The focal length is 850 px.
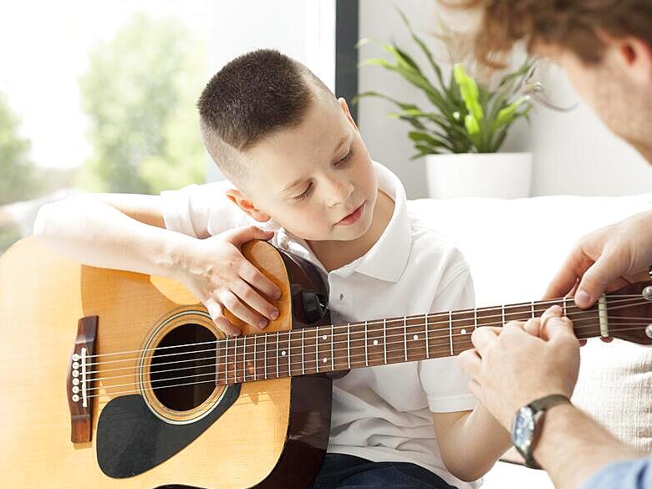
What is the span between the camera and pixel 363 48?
3.08 m

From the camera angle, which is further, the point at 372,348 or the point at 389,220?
the point at 389,220

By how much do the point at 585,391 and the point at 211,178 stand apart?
159 centimetres

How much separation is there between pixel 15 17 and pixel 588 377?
5.66ft

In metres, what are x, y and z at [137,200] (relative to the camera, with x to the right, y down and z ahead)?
(-0.39, -0.09, 1.77)

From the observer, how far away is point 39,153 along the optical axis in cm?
235

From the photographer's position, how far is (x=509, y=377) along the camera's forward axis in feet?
3.06

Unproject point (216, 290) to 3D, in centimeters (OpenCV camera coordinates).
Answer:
(-19, 8, 146)

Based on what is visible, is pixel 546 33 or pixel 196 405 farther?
pixel 196 405

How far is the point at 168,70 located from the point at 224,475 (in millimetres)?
1569

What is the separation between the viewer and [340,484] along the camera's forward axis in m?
1.40

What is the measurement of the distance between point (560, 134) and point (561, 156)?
7cm

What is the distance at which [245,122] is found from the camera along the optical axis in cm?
141

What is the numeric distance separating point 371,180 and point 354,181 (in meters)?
0.04

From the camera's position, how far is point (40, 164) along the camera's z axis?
2360mm

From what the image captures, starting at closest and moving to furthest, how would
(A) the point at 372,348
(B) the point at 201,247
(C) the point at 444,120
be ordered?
(A) the point at 372,348 → (B) the point at 201,247 → (C) the point at 444,120

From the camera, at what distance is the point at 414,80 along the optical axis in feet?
9.25

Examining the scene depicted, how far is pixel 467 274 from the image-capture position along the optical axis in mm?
1441

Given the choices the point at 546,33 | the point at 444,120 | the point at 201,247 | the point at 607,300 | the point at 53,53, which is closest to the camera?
the point at 546,33

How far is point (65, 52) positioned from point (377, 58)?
118 centimetres

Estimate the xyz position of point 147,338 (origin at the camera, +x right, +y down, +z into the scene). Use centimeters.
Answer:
(-33, 17, 157)

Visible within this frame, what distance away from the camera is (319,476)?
4.71ft

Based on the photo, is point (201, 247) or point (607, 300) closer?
point (607, 300)
